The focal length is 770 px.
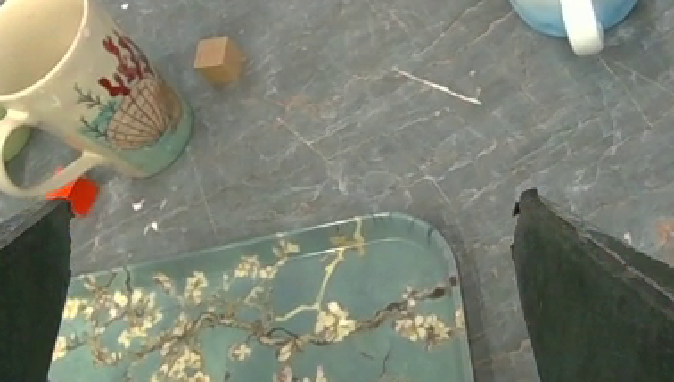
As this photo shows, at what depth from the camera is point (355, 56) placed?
539mm

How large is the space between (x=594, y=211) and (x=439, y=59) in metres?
0.145

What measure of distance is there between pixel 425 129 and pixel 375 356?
145 mm

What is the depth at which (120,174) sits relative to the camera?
1.847 feet

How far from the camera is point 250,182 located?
52.9cm

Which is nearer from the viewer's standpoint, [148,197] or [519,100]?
[519,100]

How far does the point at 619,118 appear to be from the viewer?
0.447 meters

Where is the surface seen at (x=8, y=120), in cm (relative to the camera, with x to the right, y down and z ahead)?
(-20.4, -4.3, 46.4)

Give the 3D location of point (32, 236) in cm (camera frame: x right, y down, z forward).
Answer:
(-5.0, 0.7, 12.5)

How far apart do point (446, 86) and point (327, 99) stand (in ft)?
0.277

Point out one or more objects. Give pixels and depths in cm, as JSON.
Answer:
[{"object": "tray", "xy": [296, 359], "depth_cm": 45.8}]

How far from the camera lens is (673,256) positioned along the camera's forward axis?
16.02 inches

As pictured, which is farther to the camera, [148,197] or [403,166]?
[148,197]

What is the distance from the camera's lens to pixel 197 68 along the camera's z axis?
1.838ft

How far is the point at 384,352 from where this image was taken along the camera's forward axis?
17.31 inches

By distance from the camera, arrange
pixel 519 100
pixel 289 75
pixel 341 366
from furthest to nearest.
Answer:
pixel 289 75 > pixel 519 100 > pixel 341 366

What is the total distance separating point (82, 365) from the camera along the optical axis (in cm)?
51.5

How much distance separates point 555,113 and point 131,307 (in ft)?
0.987
